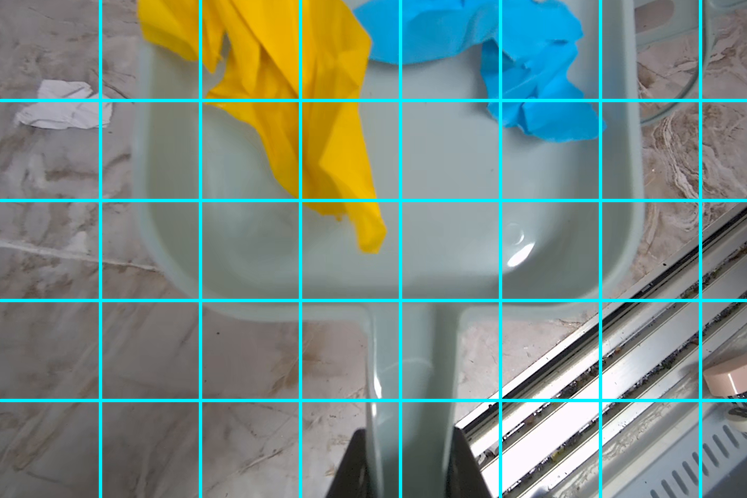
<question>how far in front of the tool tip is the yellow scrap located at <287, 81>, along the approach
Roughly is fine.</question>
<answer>4 centimeters</answer>
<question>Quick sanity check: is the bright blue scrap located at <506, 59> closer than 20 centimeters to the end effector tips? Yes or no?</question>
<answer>yes</answer>
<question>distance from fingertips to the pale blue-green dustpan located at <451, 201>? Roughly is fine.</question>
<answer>7 centimeters</answer>
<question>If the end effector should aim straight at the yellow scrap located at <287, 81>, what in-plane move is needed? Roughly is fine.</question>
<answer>3 centimeters to the left, 8 centimeters up</answer>
